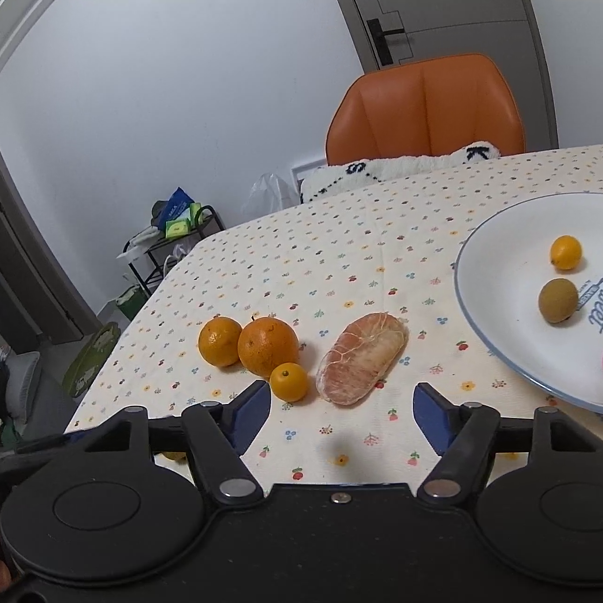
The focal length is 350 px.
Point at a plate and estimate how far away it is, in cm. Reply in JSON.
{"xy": [507, 220], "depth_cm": 23.7}
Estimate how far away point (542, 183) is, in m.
0.334
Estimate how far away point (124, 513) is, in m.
0.042
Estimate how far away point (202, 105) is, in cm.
147.8
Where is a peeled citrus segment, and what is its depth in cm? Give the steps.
Location: (363, 358)
Endpoints: (336, 340), (385, 376)
Apparent size = sqrt((385 - 336)^2 + (376 - 340)^2) = 61 px
Actual size: about 3.7 cm
Depth = focal length * actual size / apparent size = 350 * 3.7 / 61 = 21.2 cm
